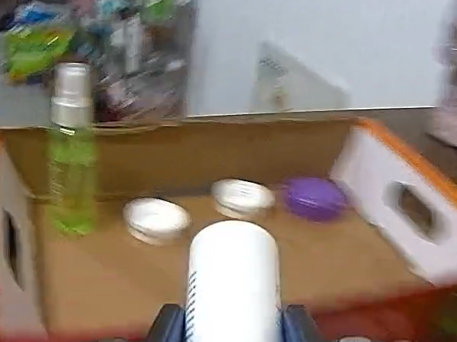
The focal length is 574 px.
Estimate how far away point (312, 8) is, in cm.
139.7
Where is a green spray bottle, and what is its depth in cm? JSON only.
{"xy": [72, 164], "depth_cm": 39.4}
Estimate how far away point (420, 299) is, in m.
0.312
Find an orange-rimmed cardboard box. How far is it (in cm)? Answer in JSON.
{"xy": [429, 234], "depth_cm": 43.4}
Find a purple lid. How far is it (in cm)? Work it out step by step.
Location: (314, 197)
Endpoints: (282, 199), (348, 199)
Apparent size = 348 − 282 = 66 px
Physical size ≈ 5.6 cm
Depth = focal length × physical size ÷ apparent size = 574 × 5.6 ÷ 66 = 48.7 cm
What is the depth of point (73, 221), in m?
0.415
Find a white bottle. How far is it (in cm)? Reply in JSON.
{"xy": [232, 317], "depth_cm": 13.4}
